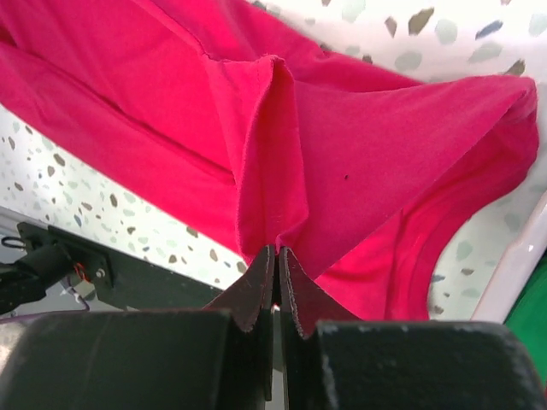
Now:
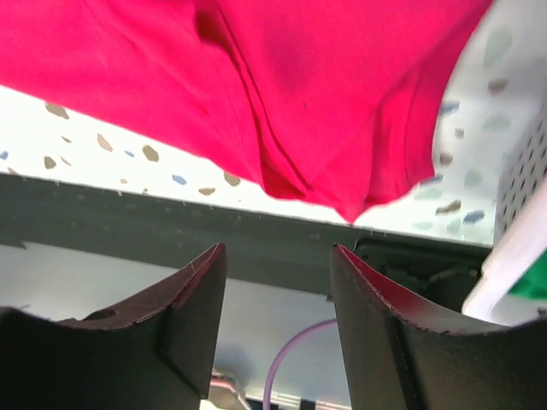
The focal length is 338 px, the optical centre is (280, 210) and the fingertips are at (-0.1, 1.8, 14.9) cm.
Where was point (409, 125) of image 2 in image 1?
[412, 286]
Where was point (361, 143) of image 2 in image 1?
[377, 293]
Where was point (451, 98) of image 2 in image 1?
[439, 274]
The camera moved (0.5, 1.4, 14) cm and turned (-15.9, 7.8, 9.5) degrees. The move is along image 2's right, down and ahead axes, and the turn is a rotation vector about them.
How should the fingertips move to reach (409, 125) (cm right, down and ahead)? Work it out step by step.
In image 1: (412, 286)
Lens distortion: small
Corrected for the turn = (412, 286) rotated by (15.9, -7.8, -9.5) degrees = (362, 172)
Disparity in x = 362 − 409 = -47 px
Pixels from centre = 362 − 280 = 82 px
Depth = (focal length × move right − pixels from centre × move ahead) ÷ disparity = (338 × 0.5 − 82 × 14) ÷ (-47) = (169 − 1148) ÷ (-47) = -979 ÷ (-47) = 20.8 cm
Right of the camera = (x − centre x) × depth ÷ focal length = (409 − 280) × 20.8 ÷ 338 = 7.9 cm
Down from the camera = (y − centre y) × depth ÷ focal length = (125 − 210) × 20.8 ÷ 338 = -5.2 cm
From the fingertips = (right, down, depth) − fingertips = (7.9, -5.2, 20.8) − (-0.1, 1.8, 14.9) = (8.0, -7.0, 5.9) cm
Between the fingers? no
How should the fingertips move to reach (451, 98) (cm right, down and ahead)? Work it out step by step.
In image 1: (439, 274)
Lens distortion: small
Corrected for the turn = (439, 274) rotated by (15.9, -7.8, -9.5) degrees = (386, 157)
Disparity in x = 386 − 451 = -65 px
Pixels from centre = 386 − 280 = 106 px
Depth = (focal length × move right − pixels from centre × move ahead) ÷ disparity = (338 × 0.5 − 106 × 14) ÷ (-65) = (169 − 1484) ÷ (-65) = -1315 ÷ (-65) = 20.2 cm
Right of the camera ≈ 10.4 cm
Down from the camera ≈ -6.8 cm
From the fingertips = (right, down, depth) − fingertips = (10.4, -6.8, 20.2) − (-0.1, 1.8, 14.9) = (10.5, -8.6, 5.3) cm
Between the fingers? no
